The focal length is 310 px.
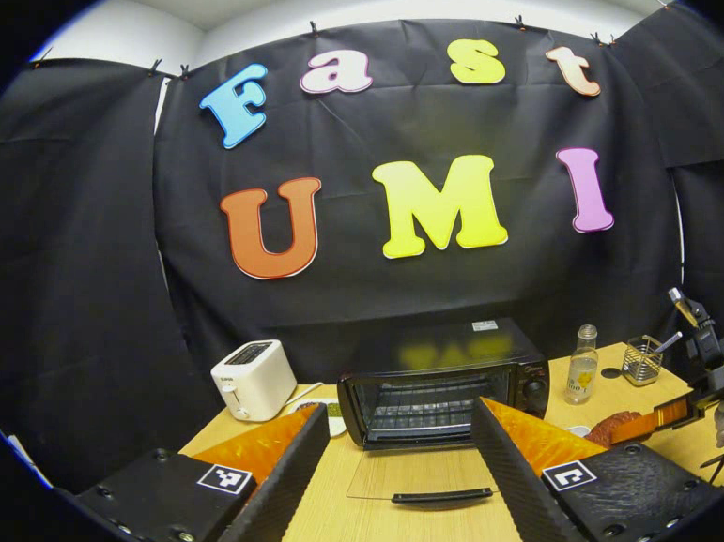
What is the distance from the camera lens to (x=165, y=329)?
0.73 metres

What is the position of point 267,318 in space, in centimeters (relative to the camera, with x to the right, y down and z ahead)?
(-26.8, 14.8, 80.2)

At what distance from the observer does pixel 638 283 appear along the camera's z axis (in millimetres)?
616

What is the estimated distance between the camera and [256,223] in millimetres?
788

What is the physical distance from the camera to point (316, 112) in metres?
0.76

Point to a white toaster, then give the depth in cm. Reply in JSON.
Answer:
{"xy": [254, 378], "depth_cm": 55.9}

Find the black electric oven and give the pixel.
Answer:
(442, 385)

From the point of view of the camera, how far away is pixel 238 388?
54.0 cm

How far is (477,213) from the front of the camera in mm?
717

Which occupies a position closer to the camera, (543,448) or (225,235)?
(543,448)

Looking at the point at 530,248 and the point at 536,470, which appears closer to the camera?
the point at 536,470

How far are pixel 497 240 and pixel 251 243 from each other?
66.0cm

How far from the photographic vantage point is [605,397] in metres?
0.40

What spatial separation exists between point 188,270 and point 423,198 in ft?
2.31

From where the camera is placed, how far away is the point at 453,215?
0.73 meters

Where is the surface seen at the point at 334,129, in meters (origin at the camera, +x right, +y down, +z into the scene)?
(-0.088, -0.451, 0.760)

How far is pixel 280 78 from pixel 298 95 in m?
0.13

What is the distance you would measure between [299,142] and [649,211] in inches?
42.59

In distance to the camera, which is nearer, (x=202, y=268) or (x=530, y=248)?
(x=530, y=248)

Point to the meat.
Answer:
(615, 420)
